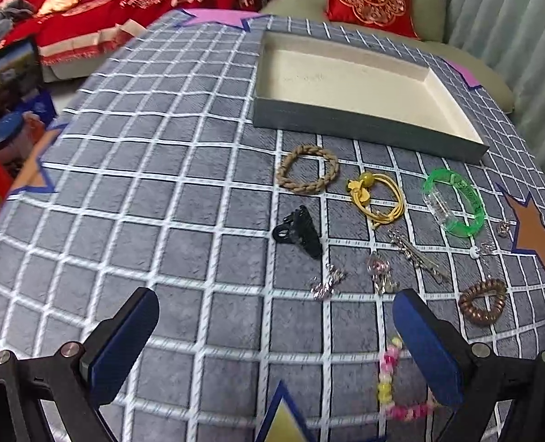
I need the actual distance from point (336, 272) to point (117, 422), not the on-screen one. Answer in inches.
7.1 in

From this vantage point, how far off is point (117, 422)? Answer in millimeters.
118 mm

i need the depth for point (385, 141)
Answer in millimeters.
273 mm

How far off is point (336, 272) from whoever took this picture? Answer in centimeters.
19.2 cm

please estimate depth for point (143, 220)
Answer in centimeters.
19.7 cm

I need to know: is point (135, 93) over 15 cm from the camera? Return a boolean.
true

